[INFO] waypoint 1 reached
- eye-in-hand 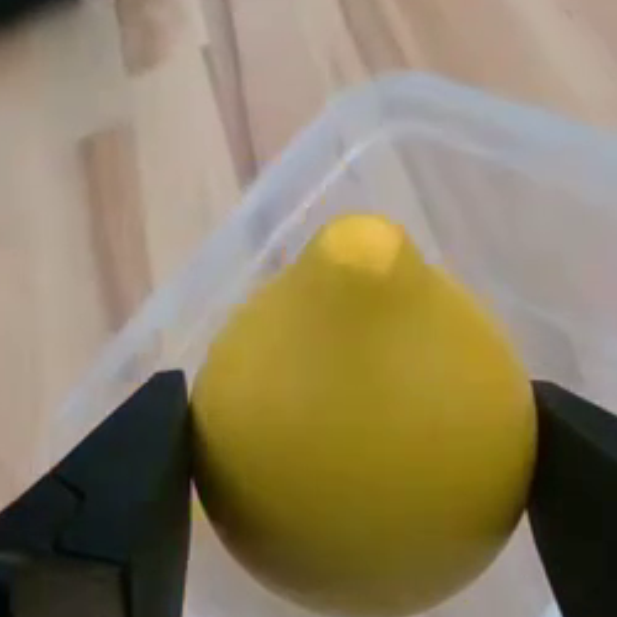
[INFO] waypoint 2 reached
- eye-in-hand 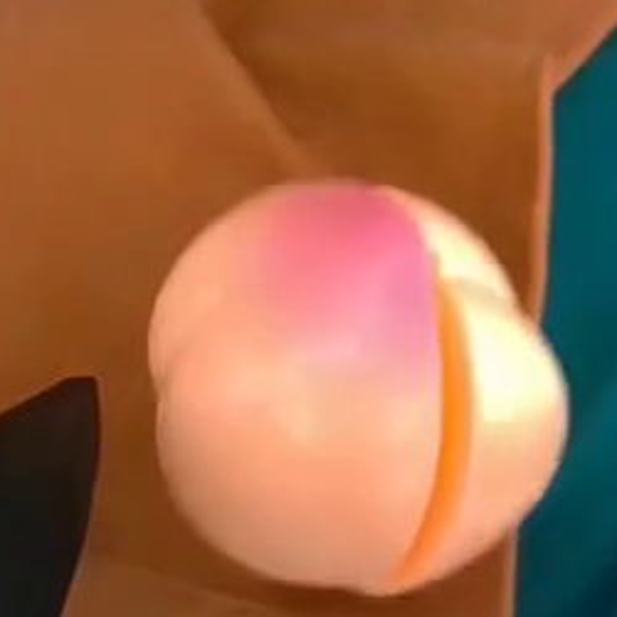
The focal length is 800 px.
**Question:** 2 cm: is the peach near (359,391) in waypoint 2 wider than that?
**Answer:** Yes.

